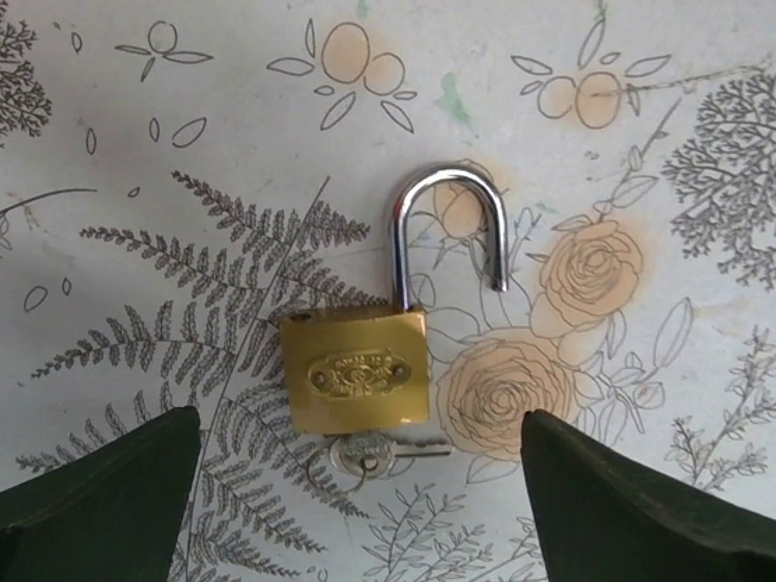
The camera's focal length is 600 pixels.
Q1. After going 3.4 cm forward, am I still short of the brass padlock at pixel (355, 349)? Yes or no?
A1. no

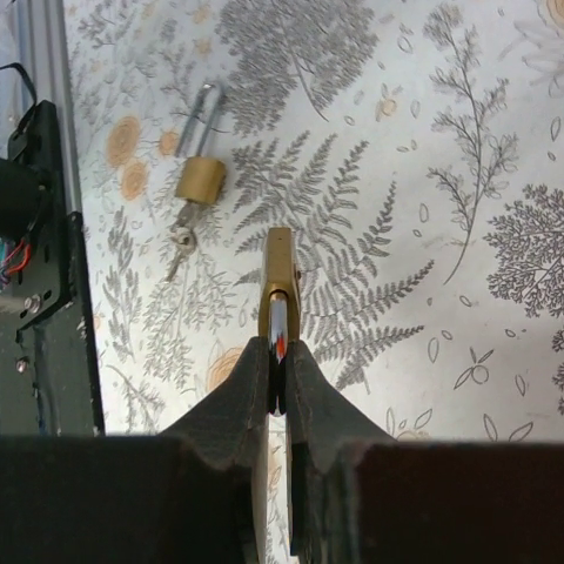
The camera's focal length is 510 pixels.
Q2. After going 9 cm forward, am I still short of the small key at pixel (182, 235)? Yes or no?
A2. yes

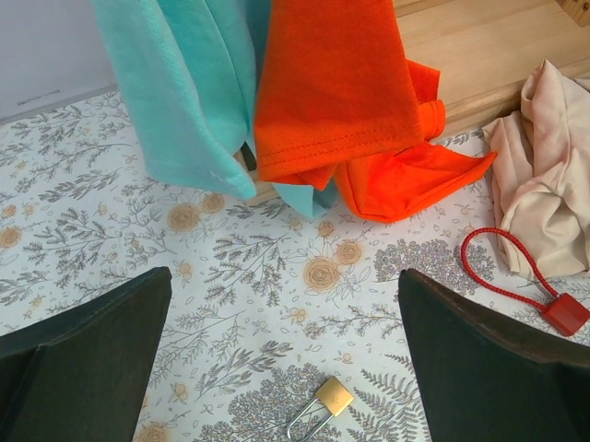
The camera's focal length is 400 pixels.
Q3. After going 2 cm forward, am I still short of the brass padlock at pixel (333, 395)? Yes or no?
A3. yes

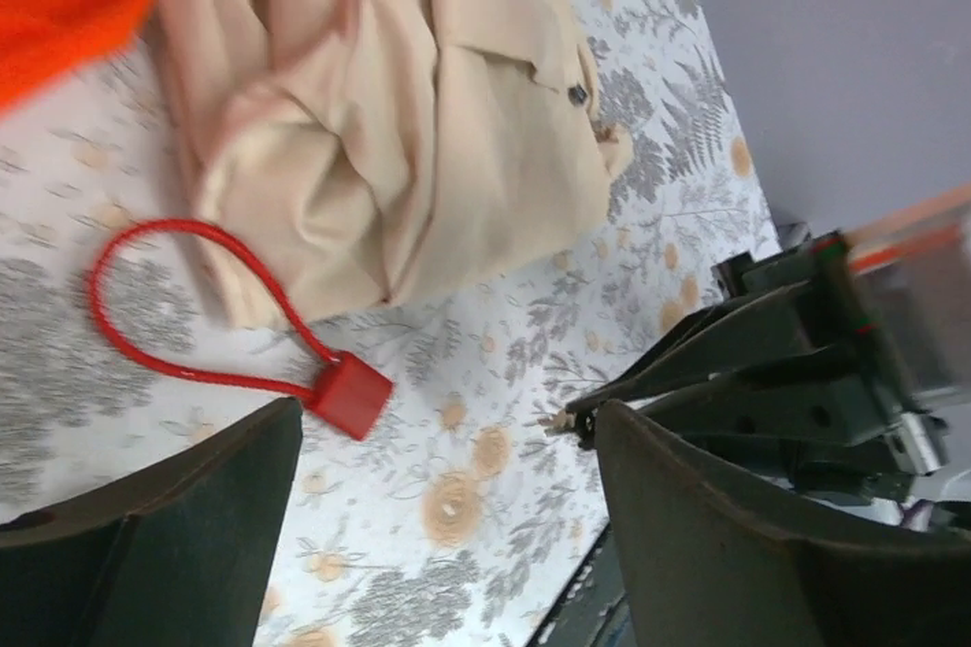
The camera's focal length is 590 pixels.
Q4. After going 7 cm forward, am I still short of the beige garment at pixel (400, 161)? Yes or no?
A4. yes

